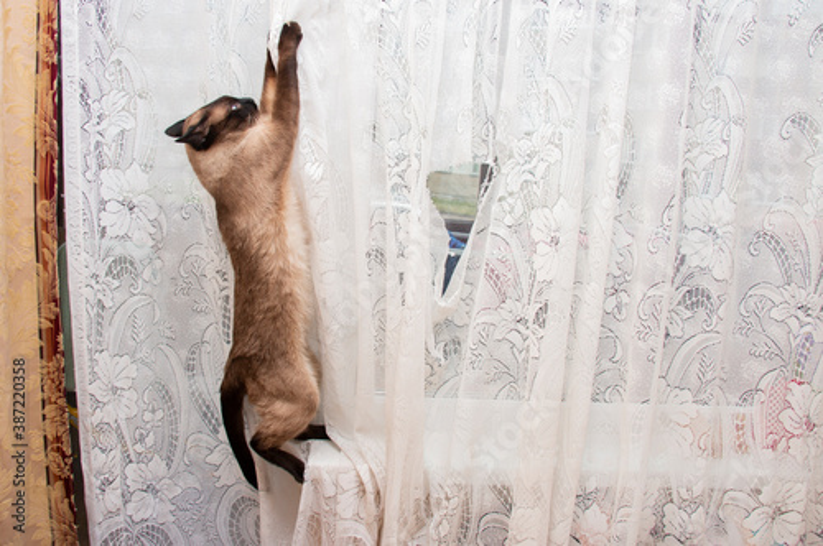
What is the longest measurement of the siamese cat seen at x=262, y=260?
68.0 centimetres
